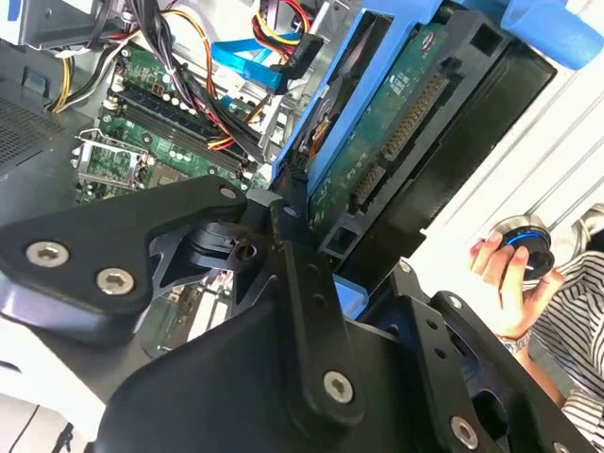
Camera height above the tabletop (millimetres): 398
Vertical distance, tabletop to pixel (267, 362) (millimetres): 352
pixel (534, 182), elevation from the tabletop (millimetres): 0
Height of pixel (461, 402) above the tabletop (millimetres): 353
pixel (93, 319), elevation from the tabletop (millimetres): 355
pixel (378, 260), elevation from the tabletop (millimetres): 305
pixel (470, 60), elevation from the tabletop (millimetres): 307
